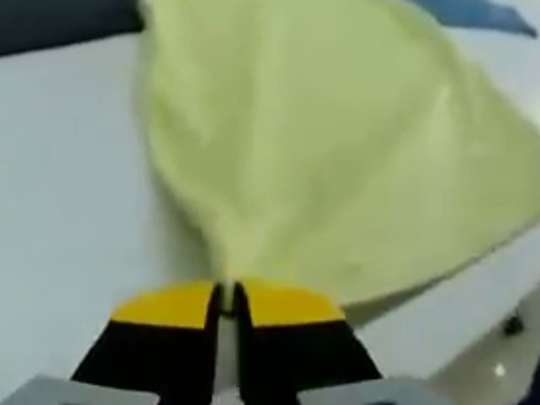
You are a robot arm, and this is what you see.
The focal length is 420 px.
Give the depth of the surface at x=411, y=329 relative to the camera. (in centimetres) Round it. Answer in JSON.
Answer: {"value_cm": 20}
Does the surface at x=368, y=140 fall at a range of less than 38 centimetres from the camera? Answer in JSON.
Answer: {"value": true}
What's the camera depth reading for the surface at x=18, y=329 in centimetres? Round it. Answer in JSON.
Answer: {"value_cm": 14}
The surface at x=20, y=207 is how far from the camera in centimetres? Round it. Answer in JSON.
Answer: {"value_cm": 17}
